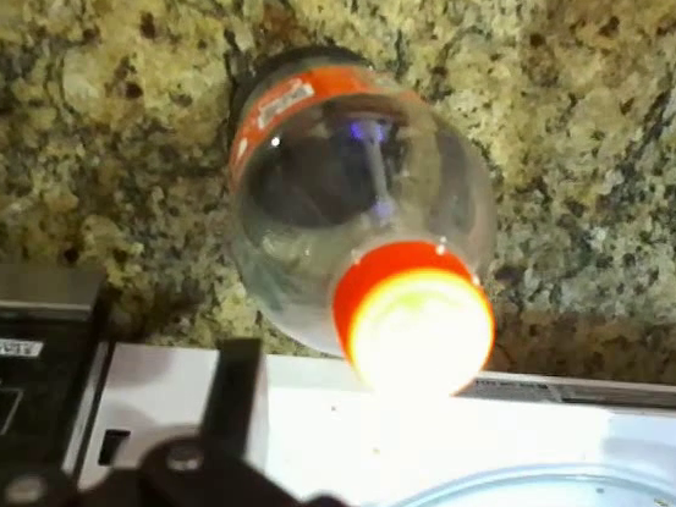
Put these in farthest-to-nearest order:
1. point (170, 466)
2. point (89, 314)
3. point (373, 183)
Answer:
point (89, 314) → point (373, 183) → point (170, 466)

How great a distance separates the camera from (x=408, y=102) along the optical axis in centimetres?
23.8

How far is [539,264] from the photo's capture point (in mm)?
412

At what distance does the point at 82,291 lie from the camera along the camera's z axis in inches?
13.06

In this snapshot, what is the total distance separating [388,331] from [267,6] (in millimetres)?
227

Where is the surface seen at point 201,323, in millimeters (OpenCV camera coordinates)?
(-61, 31, 400)

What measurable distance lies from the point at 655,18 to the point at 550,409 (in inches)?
6.76

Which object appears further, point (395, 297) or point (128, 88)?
point (128, 88)

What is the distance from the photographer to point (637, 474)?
1.230 ft

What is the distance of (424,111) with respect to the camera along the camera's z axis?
0.782ft

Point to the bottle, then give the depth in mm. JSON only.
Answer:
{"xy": [361, 175], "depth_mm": 213}

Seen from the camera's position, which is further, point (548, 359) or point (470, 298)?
point (548, 359)

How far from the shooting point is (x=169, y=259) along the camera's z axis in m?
0.389

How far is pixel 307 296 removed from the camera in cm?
21.6

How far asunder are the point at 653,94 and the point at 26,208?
273 mm

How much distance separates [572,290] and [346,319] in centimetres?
26.6

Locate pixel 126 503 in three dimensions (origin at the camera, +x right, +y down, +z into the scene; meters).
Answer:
(-0.027, 0.032, 0.112)

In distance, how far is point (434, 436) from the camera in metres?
0.367
